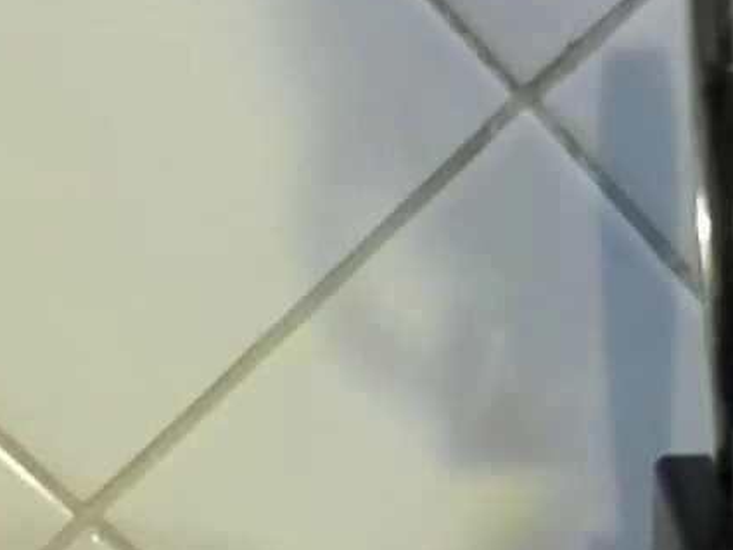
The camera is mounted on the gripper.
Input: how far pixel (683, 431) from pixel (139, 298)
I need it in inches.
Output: about 3.9in
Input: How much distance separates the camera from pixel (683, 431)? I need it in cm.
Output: about 21.8cm
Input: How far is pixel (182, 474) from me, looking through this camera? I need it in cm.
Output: about 23.5cm
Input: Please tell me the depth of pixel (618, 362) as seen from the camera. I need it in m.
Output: about 0.217m
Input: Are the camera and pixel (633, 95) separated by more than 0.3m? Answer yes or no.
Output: no
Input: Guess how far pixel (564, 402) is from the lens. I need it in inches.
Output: about 8.7in
